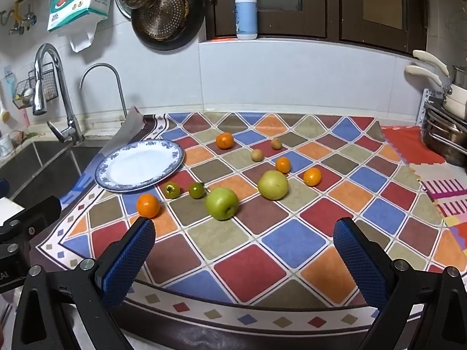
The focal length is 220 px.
> If this photo were rotated 180 degrees, which side of the orange at 148,206 would the green apple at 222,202 be on: right or left?
a) left
b) right
a
> Exchanging the orange at 148,206 with the green apple, does the orange at 148,206 travel toward the image's right or left side?
a) left
b) right
b
